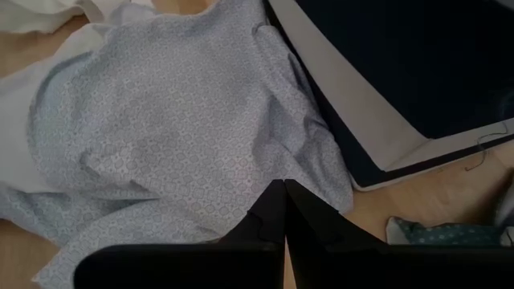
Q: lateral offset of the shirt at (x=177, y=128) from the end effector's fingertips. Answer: 0.084 metres left.
